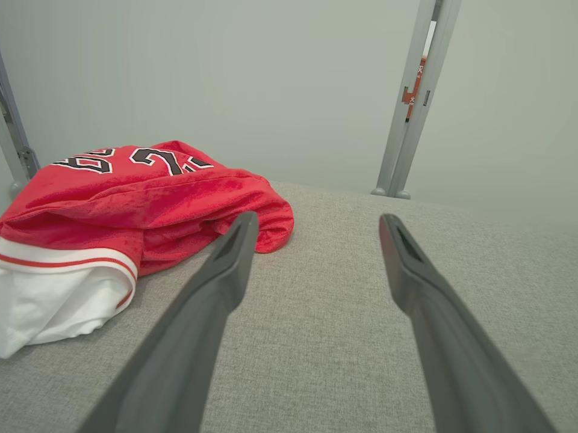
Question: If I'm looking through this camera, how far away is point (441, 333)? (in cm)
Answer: Point (441, 333) sits about 6.5 cm away.

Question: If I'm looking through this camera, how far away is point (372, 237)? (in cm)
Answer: Point (372, 237) sits about 35.1 cm away.

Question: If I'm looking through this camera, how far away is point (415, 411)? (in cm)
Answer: Point (415, 411) sits about 19.5 cm away.

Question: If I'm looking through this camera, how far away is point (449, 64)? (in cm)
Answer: Point (449, 64) sits about 60.6 cm away.

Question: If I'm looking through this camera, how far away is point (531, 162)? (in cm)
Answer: Point (531, 162) sits about 68.2 cm away.

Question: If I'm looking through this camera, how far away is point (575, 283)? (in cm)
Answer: Point (575, 283) sits about 30.3 cm away.

